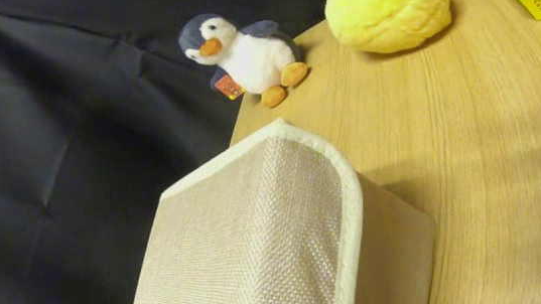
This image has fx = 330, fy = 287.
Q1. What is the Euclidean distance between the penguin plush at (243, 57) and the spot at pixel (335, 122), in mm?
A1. About 199 millimetres.

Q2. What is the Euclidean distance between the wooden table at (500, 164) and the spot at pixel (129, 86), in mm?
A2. About 921 millimetres.

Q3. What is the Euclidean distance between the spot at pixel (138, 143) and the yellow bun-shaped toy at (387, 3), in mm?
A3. About 798 millimetres.

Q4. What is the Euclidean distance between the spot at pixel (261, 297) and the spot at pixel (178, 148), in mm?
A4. About 940 millimetres.

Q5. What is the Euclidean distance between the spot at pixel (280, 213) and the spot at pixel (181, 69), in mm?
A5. About 884 millimetres.

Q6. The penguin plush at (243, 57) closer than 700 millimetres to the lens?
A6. Yes.

